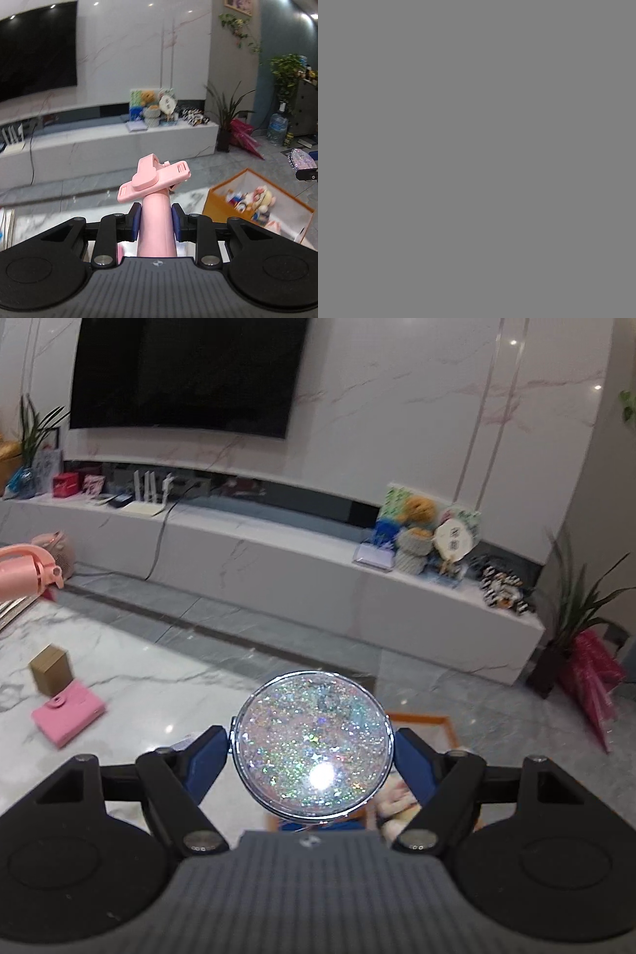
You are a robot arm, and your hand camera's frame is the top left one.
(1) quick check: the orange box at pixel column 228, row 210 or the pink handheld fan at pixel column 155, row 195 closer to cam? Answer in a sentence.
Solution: Between the orange box at pixel column 228, row 210 and the pink handheld fan at pixel column 155, row 195, the one that comes first in depth is the pink handheld fan.
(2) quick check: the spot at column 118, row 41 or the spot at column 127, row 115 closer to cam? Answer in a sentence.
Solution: Between the spot at column 118, row 41 and the spot at column 127, row 115, the one that comes first in depth is the spot at column 118, row 41.
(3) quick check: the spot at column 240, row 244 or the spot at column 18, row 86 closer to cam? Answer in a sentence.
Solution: Between the spot at column 240, row 244 and the spot at column 18, row 86, the one that comes first in depth is the spot at column 240, row 244.
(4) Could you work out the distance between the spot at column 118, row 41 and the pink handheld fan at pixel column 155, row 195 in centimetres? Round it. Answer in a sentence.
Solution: The 3D distance between the spot at column 118, row 41 and the pink handheld fan at pixel column 155, row 195 comes to 142 centimeters.
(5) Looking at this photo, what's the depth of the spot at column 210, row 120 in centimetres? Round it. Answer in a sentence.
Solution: In this image, the depth of the spot at column 210, row 120 is roughly 173 centimeters.
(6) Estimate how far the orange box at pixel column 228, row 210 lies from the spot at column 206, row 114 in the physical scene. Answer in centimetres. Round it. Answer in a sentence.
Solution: The straight-line distance between the spot at column 206, row 114 and the orange box at pixel column 228, row 210 is 145 centimeters.
